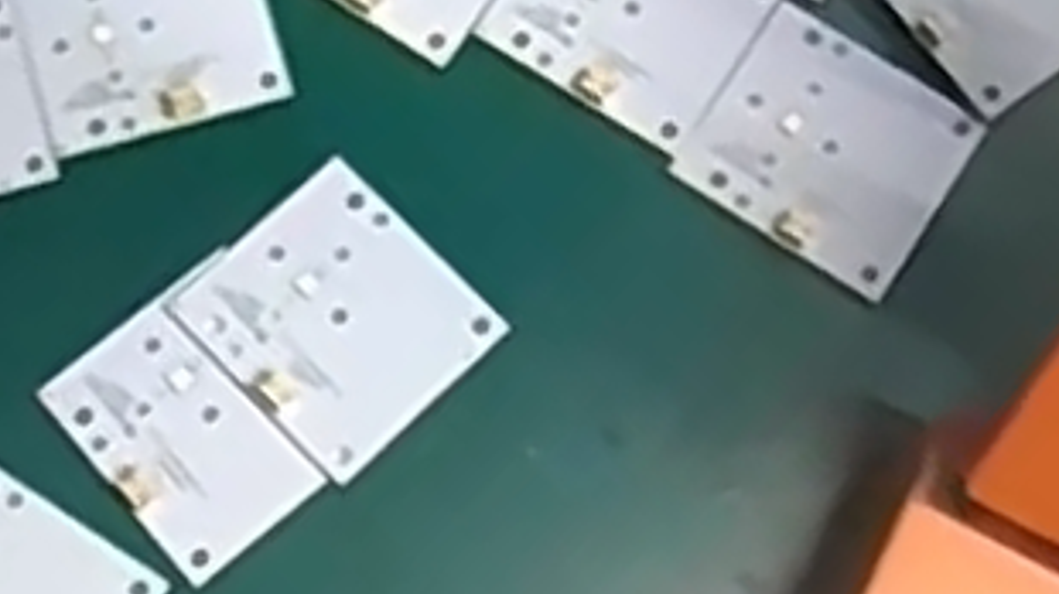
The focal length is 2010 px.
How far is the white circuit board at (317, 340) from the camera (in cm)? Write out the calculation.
Edge pixels: (249, 229), (425, 411)
Real size ~ 4.7 cm
Size in the image = sqrt((425 - 249)**2 + (411 - 229)**2) = 253 px
Depth = focal length * real size / size in the image = 2010 * 4.7 / 253 = 37.3 cm
